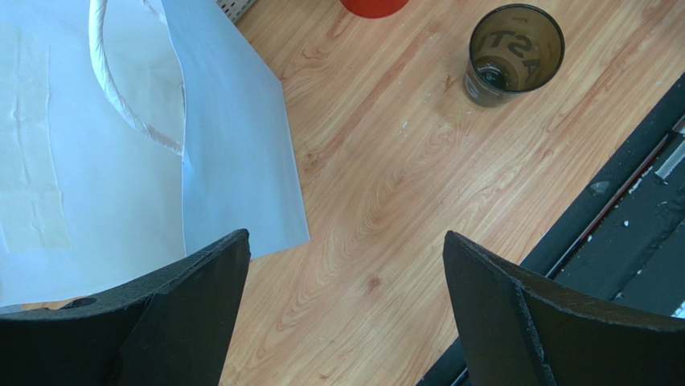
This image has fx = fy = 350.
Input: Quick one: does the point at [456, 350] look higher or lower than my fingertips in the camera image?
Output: Lower.
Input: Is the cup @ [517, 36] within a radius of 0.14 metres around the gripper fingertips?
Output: No.
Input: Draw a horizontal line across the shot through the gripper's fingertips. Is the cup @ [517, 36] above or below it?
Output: Above.
